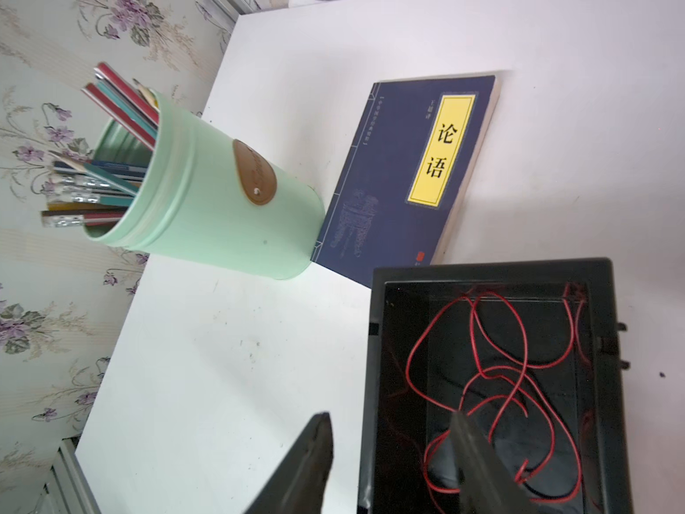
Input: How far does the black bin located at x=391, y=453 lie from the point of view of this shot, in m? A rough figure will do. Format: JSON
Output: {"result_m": 0.17}
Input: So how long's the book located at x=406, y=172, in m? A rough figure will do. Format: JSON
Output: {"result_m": 0.18}
